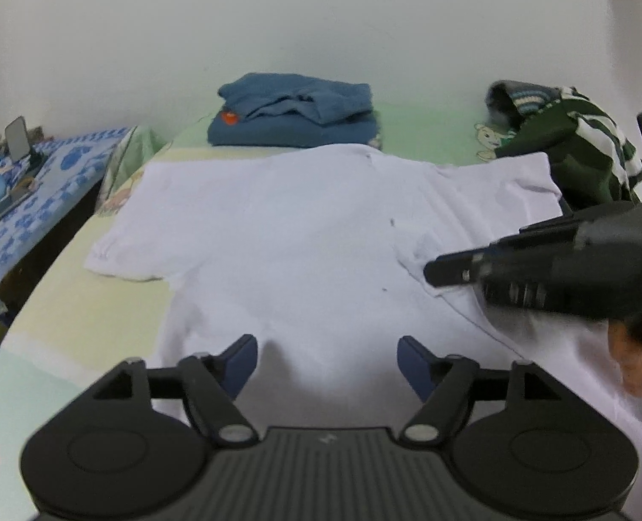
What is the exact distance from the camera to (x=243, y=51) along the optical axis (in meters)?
0.489

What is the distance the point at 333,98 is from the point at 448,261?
29.2 cm

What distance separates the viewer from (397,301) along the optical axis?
0.205 meters

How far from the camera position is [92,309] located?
0.191m

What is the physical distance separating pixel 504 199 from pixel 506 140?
27.4cm

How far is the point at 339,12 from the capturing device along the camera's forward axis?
0.427m

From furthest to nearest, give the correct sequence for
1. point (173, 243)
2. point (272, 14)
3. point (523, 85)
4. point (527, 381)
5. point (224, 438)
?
1. point (272, 14)
2. point (523, 85)
3. point (173, 243)
4. point (527, 381)
5. point (224, 438)

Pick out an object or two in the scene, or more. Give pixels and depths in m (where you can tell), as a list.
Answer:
- blue patterned cloth (57, 182)
- white T-shirt (303, 236): 0.249 m
- bed (87, 304): 0.194 m
- folded blue garment (293, 109): 0.368 m

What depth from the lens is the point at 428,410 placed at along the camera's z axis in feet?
0.229

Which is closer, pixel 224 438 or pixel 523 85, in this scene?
pixel 224 438

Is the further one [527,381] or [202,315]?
[202,315]

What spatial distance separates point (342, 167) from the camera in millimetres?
306

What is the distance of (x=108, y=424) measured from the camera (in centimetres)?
5.3

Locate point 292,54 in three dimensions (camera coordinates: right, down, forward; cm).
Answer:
(-5.5, -37.9, 49.2)

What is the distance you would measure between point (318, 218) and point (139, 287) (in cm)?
15.5

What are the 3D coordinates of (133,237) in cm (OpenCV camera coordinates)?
(-17.0, -2.1, 24.9)

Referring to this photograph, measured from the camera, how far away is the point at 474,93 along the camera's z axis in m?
0.495

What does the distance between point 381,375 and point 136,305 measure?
17.3 cm
